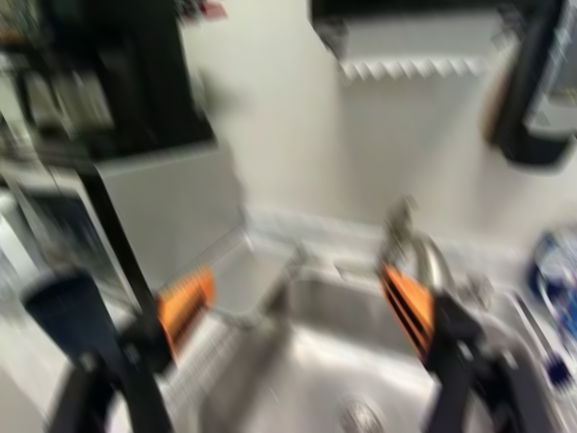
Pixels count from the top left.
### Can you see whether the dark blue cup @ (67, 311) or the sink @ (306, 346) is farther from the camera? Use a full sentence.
Of the pair the dark blue cup @ (67, 311) and the sink @ (306, 346), the one farther out is the sink.

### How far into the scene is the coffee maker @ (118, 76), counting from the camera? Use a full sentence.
The camera's distance to the coffee maker @ (118, 76) comes out to 37.0 cm.

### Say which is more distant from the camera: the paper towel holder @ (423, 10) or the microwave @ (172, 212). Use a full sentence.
Comparing how far the paper towel holder @ (423, 10) and the microwave @ (172, 212) are from the camera, the farther is the microwave.

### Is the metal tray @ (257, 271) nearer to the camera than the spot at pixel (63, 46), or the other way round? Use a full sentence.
Measured from the camera, the closer of the spot at pixel (63, 46) and the metal tray @ (257, 271) is the spot at pixel (63, 46).

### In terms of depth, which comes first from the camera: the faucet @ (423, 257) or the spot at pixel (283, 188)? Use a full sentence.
From the camera's viewpoint, the closer of the faucet @ (423, 257) and the spot at pixel (283, 188) is the faucet @ (423, 257).

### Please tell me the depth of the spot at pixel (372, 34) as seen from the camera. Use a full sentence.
The spot at pixel (372, 34) sits 28.5 cm from the camera.

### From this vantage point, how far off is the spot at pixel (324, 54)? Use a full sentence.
Relative to the camera, the spot at pixel (324, 54) sits at a depth of 47.9 cm.

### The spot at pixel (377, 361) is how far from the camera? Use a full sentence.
The distance between the lens and the spot at pixel (377, 361) is 54.1 cm.

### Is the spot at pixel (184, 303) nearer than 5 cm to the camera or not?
nope

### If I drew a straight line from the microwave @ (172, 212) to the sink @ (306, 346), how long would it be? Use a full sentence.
The Euclidean distance from the microwave @ (172, 212) to the sink @ (306, 346) measures 48.3 cm.

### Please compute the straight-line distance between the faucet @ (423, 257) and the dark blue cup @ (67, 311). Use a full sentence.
A string stretched from the faucet @ (423, 257) to the dark blue cup @ (67, 311) would measure 52.0 cm.

